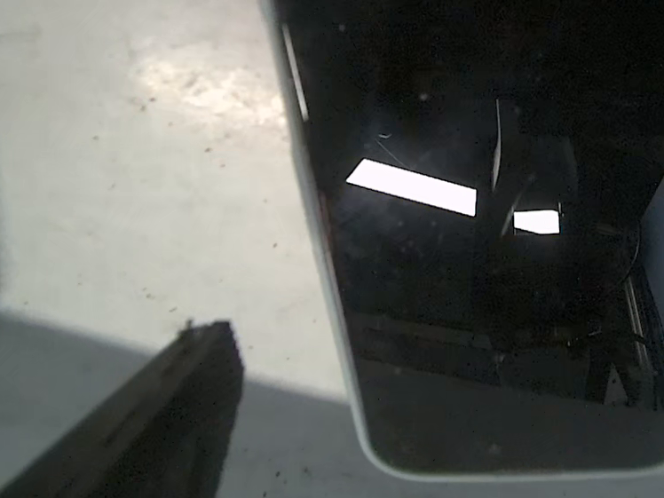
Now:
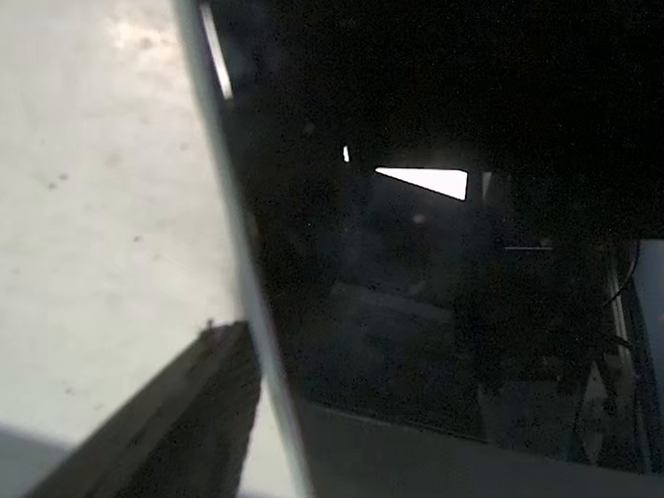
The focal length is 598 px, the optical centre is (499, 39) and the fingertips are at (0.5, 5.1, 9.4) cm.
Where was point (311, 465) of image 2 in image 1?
[357, 363]
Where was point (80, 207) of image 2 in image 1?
[164, 125]
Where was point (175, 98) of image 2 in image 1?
[241, 27]
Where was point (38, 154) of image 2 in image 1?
[134, 81]
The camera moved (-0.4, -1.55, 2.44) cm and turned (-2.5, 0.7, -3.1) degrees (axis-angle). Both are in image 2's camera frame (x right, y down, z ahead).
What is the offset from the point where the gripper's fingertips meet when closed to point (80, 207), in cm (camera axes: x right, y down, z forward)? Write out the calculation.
In image 1: (164, 125)
Lens distortion: small
With the camera's turn undone = (164, 125) rotated by (2.5, -0.7, 3.1) degrees = (152, 81)
Disparity in y = 81 - 207 = -126 px
Pixels from centre = 81 - 39 = 42 px
Depth = (focal length * move down - pixels from centre * move ahead) / disparity = (598 * (-1.55) - 42 * 2.44) / (-126) = (-926.9 - 102.48) / (-126) = -1029.38 / (-126) = 8.2 cm
Right of the camera ≈ -5.7 cm
Down from the camera ≈ 2.1 cm
From the fingertips = (right, down, depth) - fingertips = (-5.7, 2.1, 8.2) - (0.5, 5.1, 9.4) = (-6.2, -3.0, -1.2) cm
Between the fingers? no
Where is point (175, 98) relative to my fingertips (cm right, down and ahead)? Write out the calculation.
In image 1: (241, 27)
Lens distortion: small
With the camera's turn undone = (241, 27) rotated by (2.5, -0.7, 3.1) degrees = (233, -14)
Disparity in y = -14 - 98 = -112 px
Pixels from centre = -14 - 39 = -53 px
Depth = (focal length * move down - pixels from centre * move ahead) / disparity = (598 * (-1.55) - (-53) * 2.44) / (-112) = (-926.9 - (-129.32)) / (-112) = -797.58 / (-112) = 7.1 cm
Right of the camera = (x - centre x) * depth / focal length = (175 - 499) * 7.1 / 598 = -3.8 cm
Down from the camera = (y - centre y) * depth / focal length = (98 - 39) * 7.1 / 598 = 0.7 cm
From the fingertips = (right, down, depth) - fingertips = (-3.8, 0.7, 7.1) - (0.5, 5.1, 9.4) = (-4.3, -4.4, -2.3) cm
Between the fingers? no
